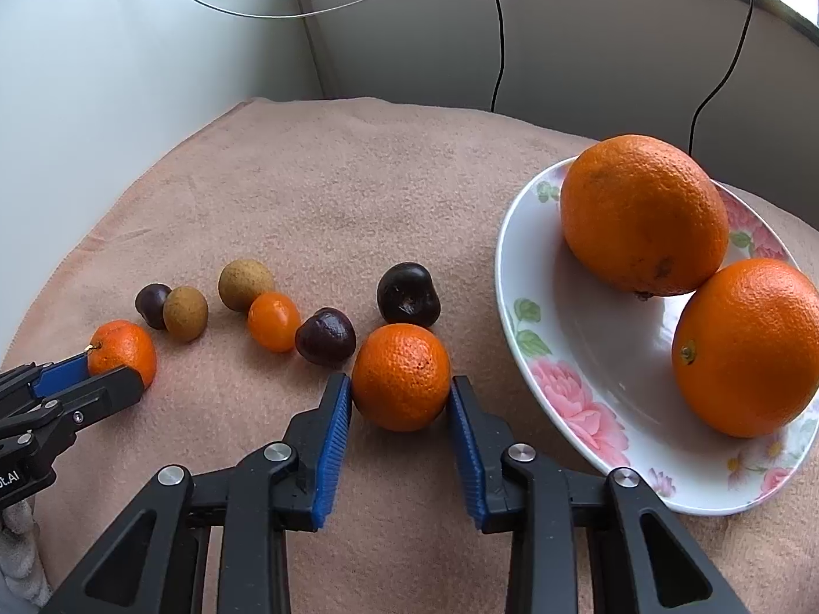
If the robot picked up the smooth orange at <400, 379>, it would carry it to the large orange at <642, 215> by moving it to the right in the frame.
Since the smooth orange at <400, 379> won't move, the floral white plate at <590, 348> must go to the left in the image to meet it.
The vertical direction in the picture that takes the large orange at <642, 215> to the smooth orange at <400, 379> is down.
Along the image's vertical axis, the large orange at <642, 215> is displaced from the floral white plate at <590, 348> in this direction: up.
